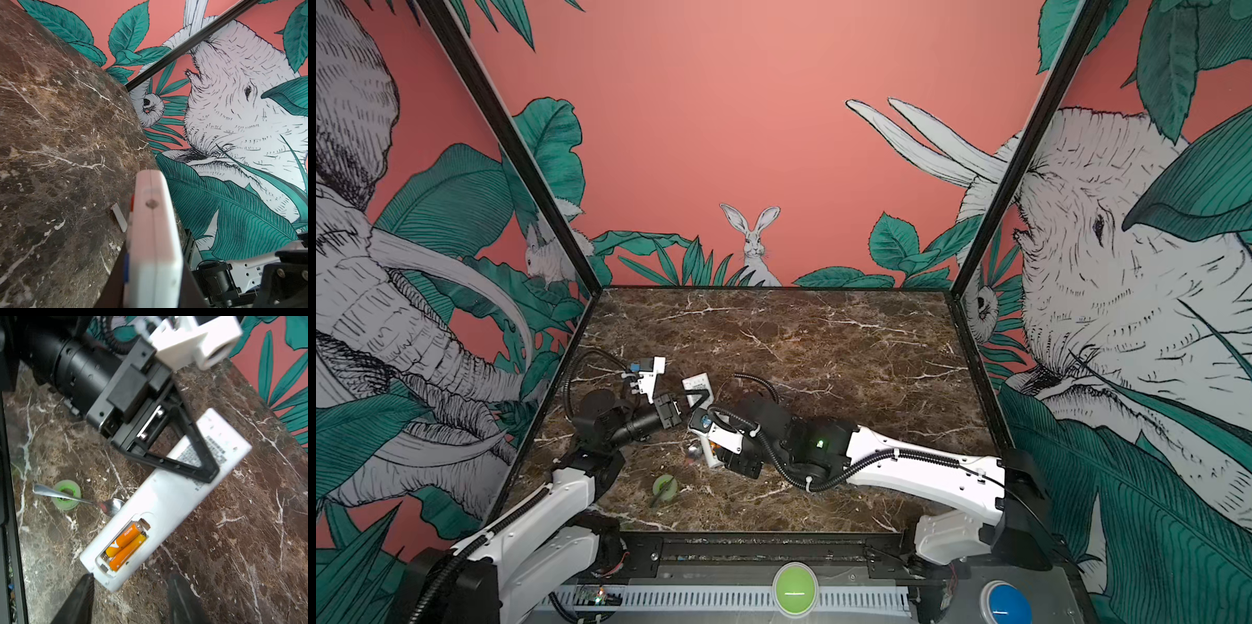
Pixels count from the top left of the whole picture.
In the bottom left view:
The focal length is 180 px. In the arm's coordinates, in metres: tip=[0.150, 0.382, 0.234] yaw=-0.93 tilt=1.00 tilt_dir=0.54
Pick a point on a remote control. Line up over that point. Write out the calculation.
Remote control: pixel (165, 494)
Spot straight below the gripper: (113, 587)
Offset right in the picture: about 0.039 m
Offset up in the picture: about 0.066 m
Picture right, in the arm's axes = (cos(yaw), sin(yaw)) = (cos(-0.93), sin(-0.93)) = (0.598, -0.802)
Picture up, in the arm's axes = (-sin(yaw), cos(yaw)) = (0.802, 0.598)
Move = offset right * picture right + offset up * picture up = 0.039 * (0.598, -0.802) + 0.066 * (0.802, 0.598) = (0.076, 0.008) m
New position = tip + move = (0.150, 0.382) + (0.076, 0.008) = (0.226, 0.390) m
Distance to move = sqrt(0.076^2 + 0.008^2) = 0.076 m
Lined up to begin with (within 0.02 m)? 0.076 >= 0.02, so no
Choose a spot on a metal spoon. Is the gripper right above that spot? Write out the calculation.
Metal spoon: pixel (111, 504)
Spot straight below the gripper: (113, 587)
Offset right in the picture: about 0.001 m
Offset up in the picture: about 0.122 m
Picture right, in the arm's axes = (cos(yaw), sin(yaw)) = (cos(-0.93), sin(-0.93)) = (0.598, -0.802)
Picture up, in the arm's axes = (-sin(yaw), cos(yaw)) = (0.802, 0.598)
Move = offset right * picture right + offset up * picture up = 0.001 * (0.598, -0.802) + 0.122 * (0.802, 0.598) = (0.098, 0.072) m
New position = tip + move = (0.150, 0.382) + (0.098, 0.072) = (0.248, 0.454) m
Distance to move = sqrt(0.098^2 + 0.072^2) = 0.122 m
Lined up (within 0.02 m)? 0.122 >= 0.02, so no
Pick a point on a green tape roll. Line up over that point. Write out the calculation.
Green tape roll: pixel (65, 495)
Spot straight below the gripper: (113, 587)
Offset right in the picture: about -0.078 m
Offset up in the picture: about 0.133 m
Picture right, in the arm's axes = (cos(yaw), sin(yaw)) = (cos(-0.93), sin(-0.93)) = (0.598, -0.802)
Picture up, in the arm's axes = (-sin(yaw), cos(yaw)) = (0.802, 0.598)
Move = offset right * picture right + offset up * picture up = -0.078 * (0.598, -0.802) + 0.133 * (0.802, 0.598) = (0.060, 0.142) m
New position = tip + move = (0.150, 0.382) + (0.060, 0.142) = (0.210, 0.524) m
Distance to move = sqrt(0.060^2 + 0.142^2) = 0.154 m
Lined up to begin with (within 0.02 m)? 0.154 >= 0.02, so no
